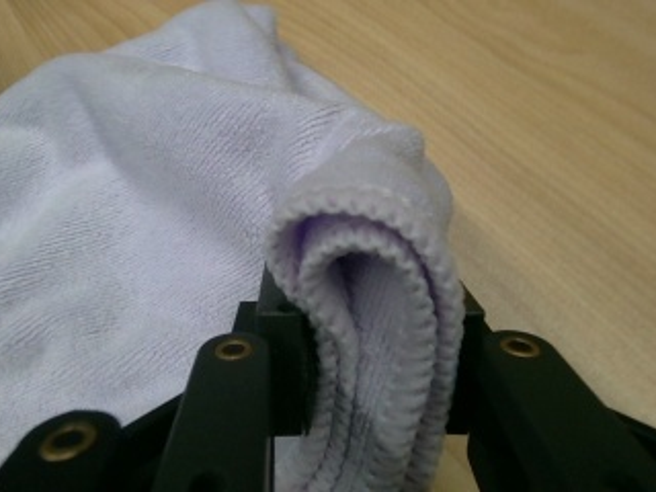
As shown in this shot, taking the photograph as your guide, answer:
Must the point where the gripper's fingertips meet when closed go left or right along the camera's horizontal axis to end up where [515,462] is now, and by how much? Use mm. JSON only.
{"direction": "right", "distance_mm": 19}

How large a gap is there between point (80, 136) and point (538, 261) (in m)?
0.160

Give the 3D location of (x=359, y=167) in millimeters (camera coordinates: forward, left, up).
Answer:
(74, -5, 13)

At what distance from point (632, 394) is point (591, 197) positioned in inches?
2.44

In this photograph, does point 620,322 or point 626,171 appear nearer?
point 620,322

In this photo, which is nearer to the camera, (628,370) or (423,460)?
(423,460)

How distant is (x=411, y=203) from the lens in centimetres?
6.6

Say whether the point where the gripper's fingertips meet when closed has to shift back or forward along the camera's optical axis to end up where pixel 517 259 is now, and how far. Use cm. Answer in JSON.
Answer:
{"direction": "forward", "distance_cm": 3.0}

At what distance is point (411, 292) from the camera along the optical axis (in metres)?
0.068

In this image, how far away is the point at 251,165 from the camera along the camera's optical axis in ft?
0.414

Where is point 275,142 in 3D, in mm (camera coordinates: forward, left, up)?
(117, 14, 27)

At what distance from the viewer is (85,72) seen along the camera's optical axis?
0.150 meters

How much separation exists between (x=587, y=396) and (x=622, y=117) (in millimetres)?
139

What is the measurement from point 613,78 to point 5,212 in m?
0.228

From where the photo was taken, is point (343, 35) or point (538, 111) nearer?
point (538, 111)

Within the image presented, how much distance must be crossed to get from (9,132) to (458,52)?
0.579 ft

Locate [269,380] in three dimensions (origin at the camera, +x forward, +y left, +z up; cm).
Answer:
(6.2, 0.8, -1.9)

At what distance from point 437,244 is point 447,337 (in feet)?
0.053

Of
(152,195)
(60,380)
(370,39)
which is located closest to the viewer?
(60,380)

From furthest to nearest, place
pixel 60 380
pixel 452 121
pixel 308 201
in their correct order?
pixel 452 121 > pixel 60 380 > pixel 308 201

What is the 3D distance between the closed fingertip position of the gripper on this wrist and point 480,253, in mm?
55

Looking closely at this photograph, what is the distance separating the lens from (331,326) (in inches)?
3.01

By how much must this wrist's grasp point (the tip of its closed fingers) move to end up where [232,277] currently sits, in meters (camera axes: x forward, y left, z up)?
(0.022, 0.033, -0.001)

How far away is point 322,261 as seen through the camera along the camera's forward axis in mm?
70

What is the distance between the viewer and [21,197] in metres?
0.155

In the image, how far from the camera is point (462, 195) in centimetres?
15.5

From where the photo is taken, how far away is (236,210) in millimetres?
132
